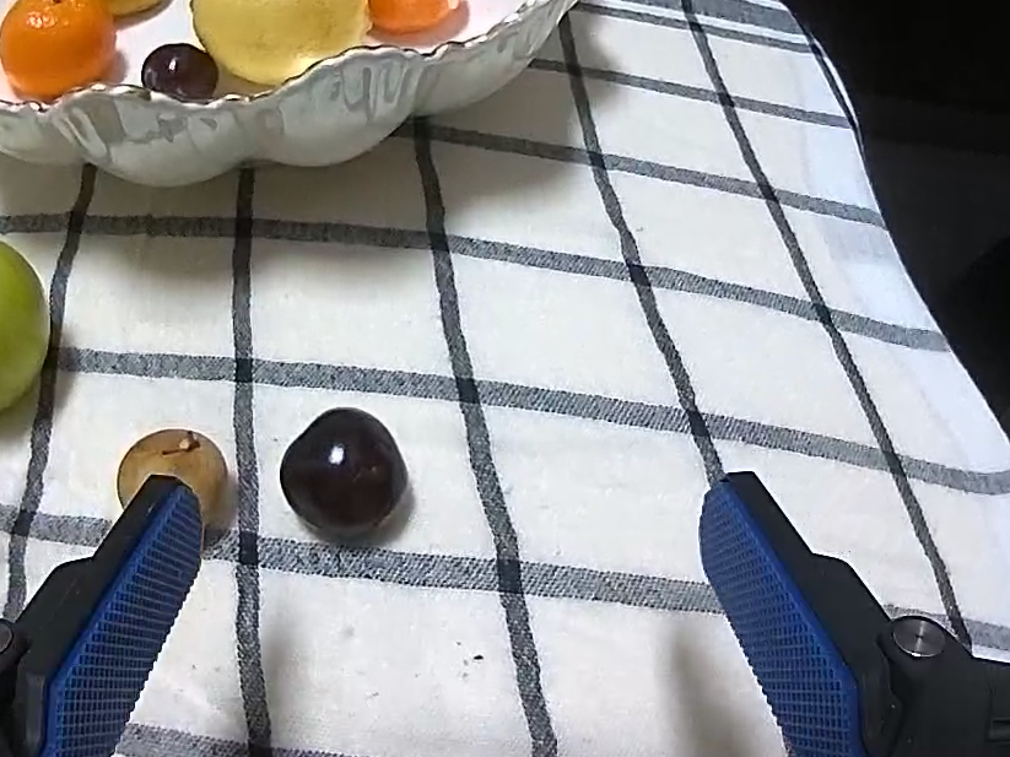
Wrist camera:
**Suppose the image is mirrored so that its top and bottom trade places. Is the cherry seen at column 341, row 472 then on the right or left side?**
left

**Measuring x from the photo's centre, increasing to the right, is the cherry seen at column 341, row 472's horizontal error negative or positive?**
negative

